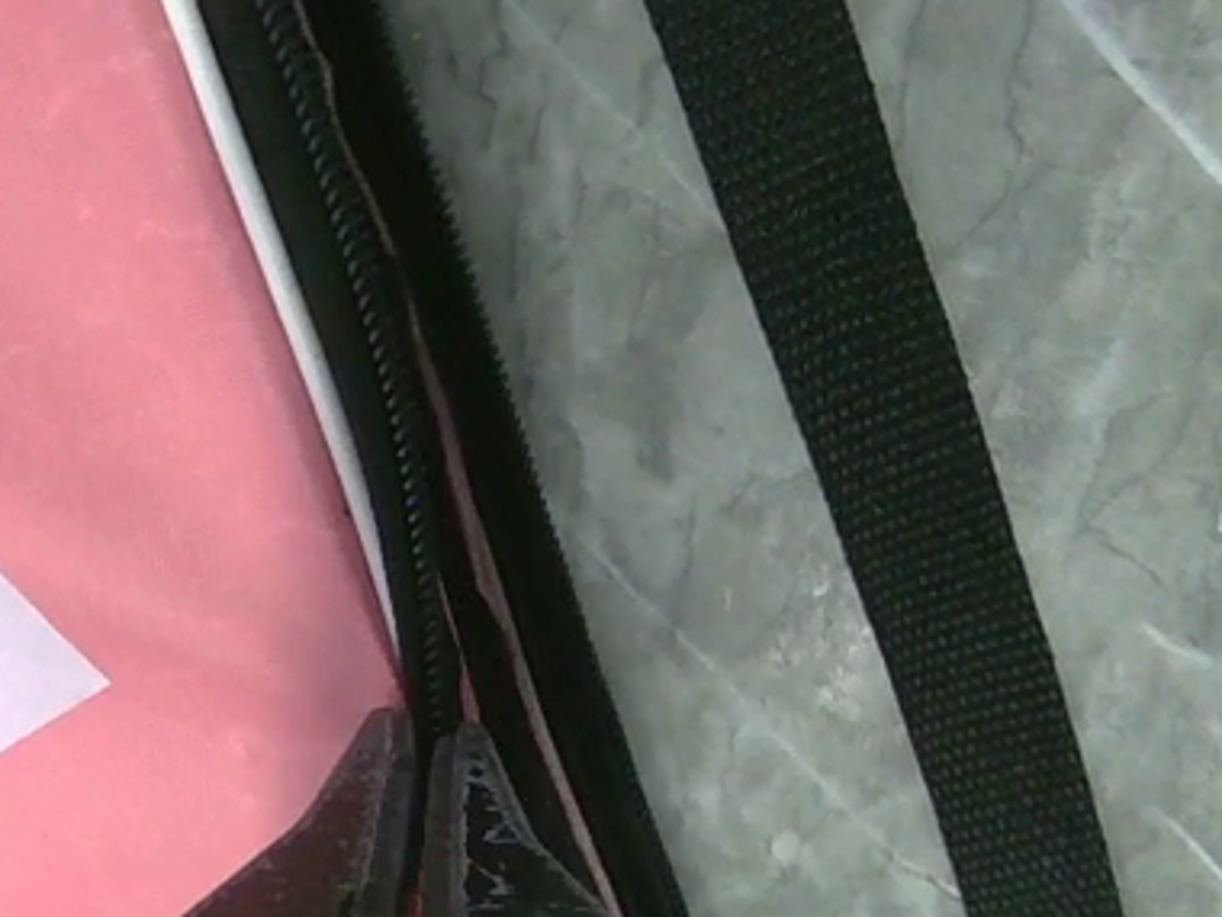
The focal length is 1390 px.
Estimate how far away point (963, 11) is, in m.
0.141
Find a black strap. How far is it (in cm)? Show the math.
Pixel: (956, 625)
Endpoints: (803, 430), (964, 375)
Size in the image = √((964 - 803)² + (430 - 375)²) = 170 px
Actual size ≈ 1.9 cm
Depth = focal length · actual size / size in the image = 1390 · 1.9 / 170 = 15.5 cm
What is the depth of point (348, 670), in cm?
15.8
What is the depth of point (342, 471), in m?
0.150
